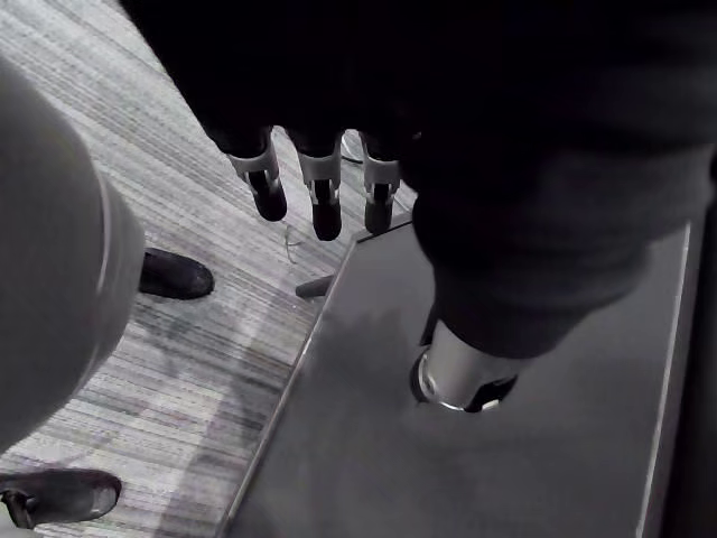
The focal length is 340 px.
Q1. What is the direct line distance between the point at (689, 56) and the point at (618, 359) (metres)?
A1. approximately 0.122 m

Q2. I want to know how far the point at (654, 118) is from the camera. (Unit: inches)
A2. approximately 1.7 in

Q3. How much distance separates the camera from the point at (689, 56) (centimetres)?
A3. approximately 4.0 cm

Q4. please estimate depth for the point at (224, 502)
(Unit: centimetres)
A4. approximately 54.8 cm

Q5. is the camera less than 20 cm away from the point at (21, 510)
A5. no

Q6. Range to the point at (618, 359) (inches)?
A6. approximately 5.1 in

